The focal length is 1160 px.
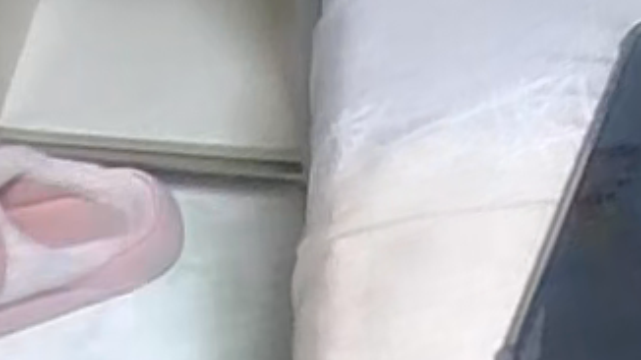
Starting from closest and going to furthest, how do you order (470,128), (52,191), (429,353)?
1. (429,353)
2. (470,128)
3. (52,191)

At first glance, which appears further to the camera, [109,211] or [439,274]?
[109,211]

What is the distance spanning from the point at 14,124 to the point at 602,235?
1.969 feet

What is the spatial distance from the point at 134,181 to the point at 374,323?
545 millimetres

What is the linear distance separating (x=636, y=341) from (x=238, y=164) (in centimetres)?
58.3

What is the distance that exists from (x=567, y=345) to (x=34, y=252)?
1.807ft

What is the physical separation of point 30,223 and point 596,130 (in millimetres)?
600

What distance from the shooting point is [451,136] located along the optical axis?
439 millimetres

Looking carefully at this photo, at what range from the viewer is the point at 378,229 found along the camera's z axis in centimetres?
43.1

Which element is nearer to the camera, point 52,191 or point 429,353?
point 429,353

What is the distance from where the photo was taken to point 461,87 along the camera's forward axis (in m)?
0.45

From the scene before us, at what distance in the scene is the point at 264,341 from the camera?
0.88 m

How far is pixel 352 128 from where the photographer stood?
45.5 cm

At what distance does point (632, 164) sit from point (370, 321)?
4.34 inches

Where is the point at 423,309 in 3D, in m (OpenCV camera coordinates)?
(0.036, 0.046, 0.408)

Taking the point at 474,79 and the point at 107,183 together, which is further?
the point at 107,183

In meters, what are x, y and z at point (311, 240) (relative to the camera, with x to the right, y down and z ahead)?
(-0.003, 0.024, 0.449)

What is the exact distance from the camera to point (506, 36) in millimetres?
450

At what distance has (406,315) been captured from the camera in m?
0.41

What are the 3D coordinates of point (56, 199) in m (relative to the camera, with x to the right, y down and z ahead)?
(-0.211, 0.016, 0.921)

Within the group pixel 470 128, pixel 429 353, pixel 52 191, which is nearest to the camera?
pixel 429 353

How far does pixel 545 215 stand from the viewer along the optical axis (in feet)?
1.37

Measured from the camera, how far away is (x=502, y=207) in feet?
1.38
